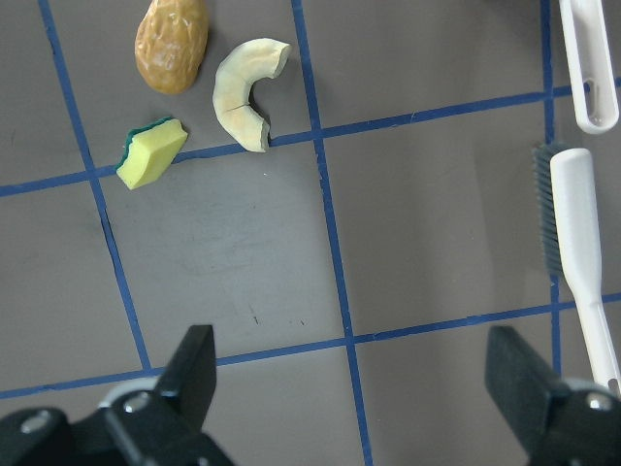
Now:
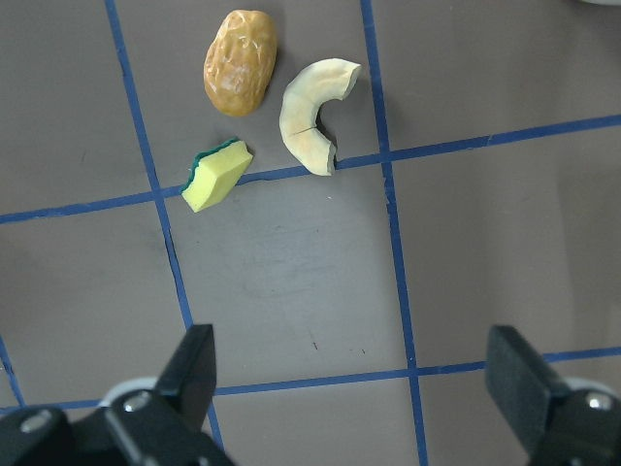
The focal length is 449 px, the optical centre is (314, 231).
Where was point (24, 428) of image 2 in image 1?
on the gripper
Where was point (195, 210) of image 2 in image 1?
[130, 187]
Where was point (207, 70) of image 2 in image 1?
[138, 46]
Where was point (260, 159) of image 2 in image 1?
[195, 137]
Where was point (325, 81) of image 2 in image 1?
[256, 59]
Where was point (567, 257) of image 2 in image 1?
[485, 226]
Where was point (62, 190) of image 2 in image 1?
out of view
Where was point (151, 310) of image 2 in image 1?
[89, 291]
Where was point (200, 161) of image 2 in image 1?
[133, 137]
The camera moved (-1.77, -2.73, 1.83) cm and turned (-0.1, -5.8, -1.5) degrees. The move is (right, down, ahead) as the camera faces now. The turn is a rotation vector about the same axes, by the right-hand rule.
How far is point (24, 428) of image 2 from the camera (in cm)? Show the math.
Same point in image 1: it moves with the camera, so can't triangulate
Depth ≈ 9.2 cm
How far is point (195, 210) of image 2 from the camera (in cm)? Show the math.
Same point in image 1: (130, 187)
Lens distortion: small
Corrected for the turn = (130, 187) rotated by (0.1, 5.8, 1.5) degrees = (182, 184)
Shift in y = 184 − 210 = -26 px
Pixels from centre = 184 − 231 = -47 px
Depth = (focal length × move down − pixels from centre × move ahead) ÷ shift = (449 × (-2.73) − (-47) × 1.83) ÷ (-26) = (-1225.77 − (-86.01)) ÷ (-26) = -1139.76 ÷ (-26) = 43.8 cm
